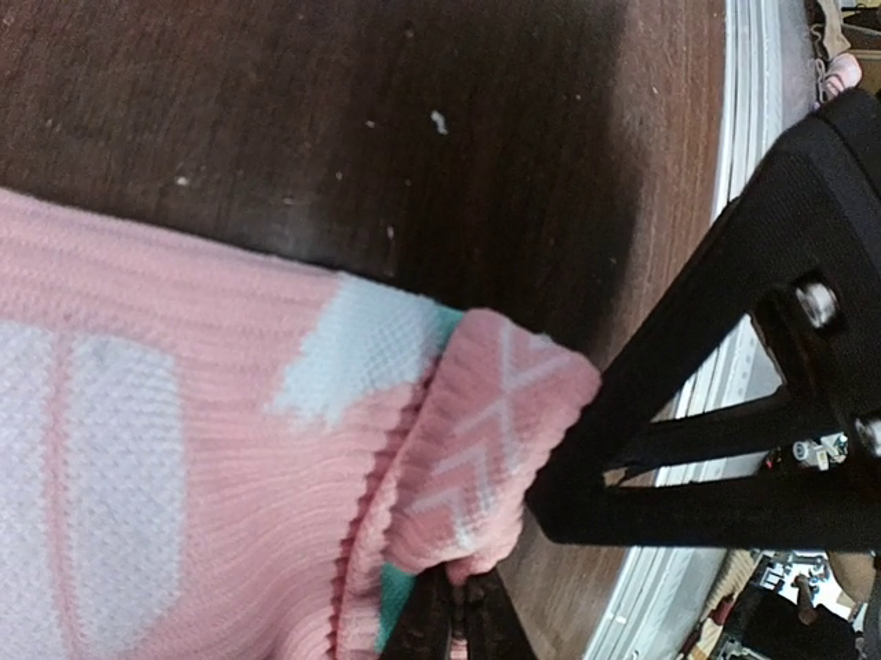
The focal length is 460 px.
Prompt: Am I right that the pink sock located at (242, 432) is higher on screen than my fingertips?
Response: yes

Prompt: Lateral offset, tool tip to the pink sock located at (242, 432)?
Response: 33 millimeters left

